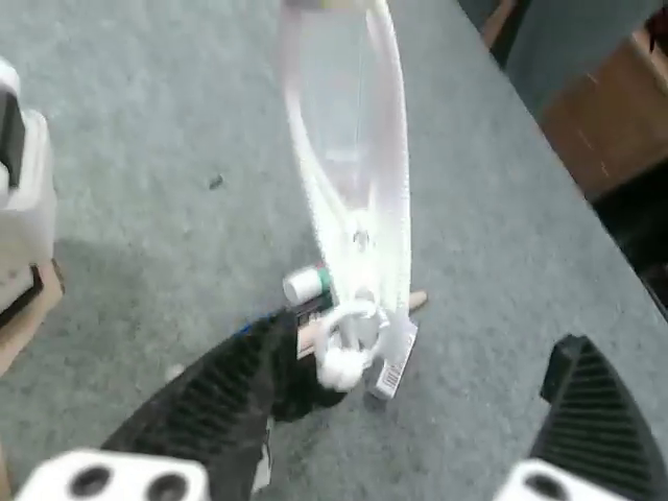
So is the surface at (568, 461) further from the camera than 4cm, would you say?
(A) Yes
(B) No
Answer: (A) Yes
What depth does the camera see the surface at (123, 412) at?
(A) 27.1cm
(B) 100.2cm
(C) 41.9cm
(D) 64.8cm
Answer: (A) 27.1cm
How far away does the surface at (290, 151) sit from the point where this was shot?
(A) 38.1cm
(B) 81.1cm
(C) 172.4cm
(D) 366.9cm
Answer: (A) 38.1cm
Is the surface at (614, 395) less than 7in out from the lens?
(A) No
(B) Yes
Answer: (B) Yes
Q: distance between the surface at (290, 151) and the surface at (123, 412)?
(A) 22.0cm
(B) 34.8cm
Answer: (A) 22.0cm
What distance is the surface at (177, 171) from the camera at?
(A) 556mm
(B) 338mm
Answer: (B) 338mm
